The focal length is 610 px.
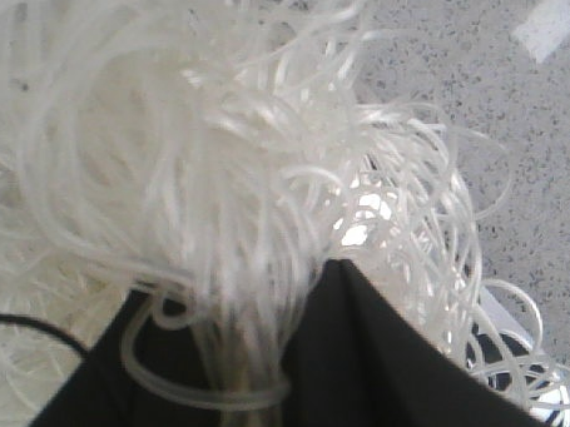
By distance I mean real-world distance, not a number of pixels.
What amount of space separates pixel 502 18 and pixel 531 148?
5.8 cm

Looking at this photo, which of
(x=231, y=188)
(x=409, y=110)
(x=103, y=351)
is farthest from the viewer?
(x=409, y=110)

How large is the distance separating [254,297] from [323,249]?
2.2 centimetres

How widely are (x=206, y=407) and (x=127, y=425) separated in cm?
1.0

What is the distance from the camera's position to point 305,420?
7.9 cm

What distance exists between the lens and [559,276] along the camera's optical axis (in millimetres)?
264

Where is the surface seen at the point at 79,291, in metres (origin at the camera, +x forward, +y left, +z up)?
(0.127, 0.042, -0.016)

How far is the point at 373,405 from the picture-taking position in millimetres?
82

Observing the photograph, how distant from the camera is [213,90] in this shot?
0.117 metres

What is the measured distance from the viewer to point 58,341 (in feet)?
0.475

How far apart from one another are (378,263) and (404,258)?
0.033ft

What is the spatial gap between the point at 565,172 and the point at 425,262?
0.456ft

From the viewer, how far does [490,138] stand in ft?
0.852

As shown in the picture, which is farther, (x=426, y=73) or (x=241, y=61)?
(x=426, y=73)

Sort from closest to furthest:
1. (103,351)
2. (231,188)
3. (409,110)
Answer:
1. (103,351)
2. (231,188)
3. (409,110)

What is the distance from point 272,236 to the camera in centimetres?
10.3

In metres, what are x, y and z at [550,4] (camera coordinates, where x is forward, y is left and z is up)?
(0.276, -0.118, 0.093)

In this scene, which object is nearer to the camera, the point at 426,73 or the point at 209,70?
the point at 209,70

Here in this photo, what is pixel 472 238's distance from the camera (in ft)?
0.796

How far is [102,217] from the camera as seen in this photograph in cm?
10.8

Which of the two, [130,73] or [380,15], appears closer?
[130,73]

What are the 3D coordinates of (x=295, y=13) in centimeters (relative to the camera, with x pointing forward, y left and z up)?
(22.6, -0.4, 7.5)

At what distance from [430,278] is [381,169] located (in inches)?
1.31
